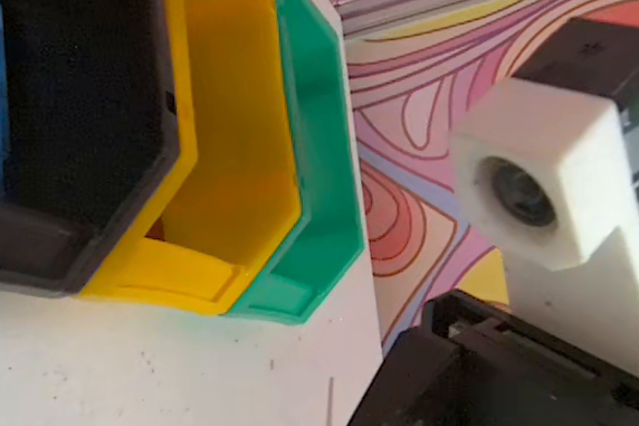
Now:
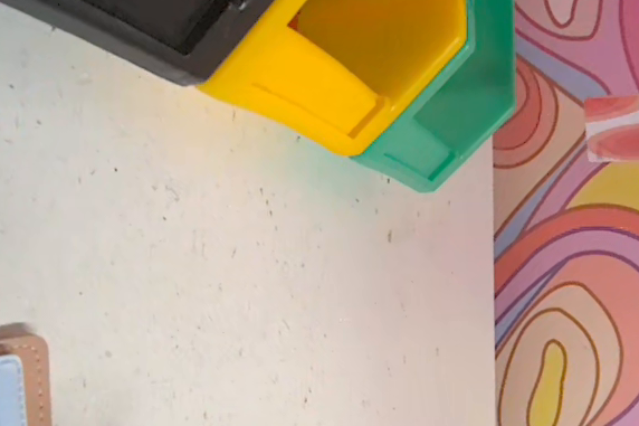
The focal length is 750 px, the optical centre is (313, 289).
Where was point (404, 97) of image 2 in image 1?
[258, 262]
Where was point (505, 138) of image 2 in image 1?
[382, 250]
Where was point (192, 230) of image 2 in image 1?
[81, 402]
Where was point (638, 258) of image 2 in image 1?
hidden
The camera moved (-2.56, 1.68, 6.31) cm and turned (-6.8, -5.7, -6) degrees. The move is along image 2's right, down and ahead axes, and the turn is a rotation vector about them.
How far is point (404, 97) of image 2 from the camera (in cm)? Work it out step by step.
Match in image 1: (258, 262)
Lens distortion: small, but non-square pixels can throw off triangulation
Estimated depth ≈ 31.0 cm
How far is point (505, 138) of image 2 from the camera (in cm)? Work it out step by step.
Match in image 1: (382, 250)
Lens distortion: small, but non-square pixels can throw off triangulation
Estimated depth ≈ 80.6 cm
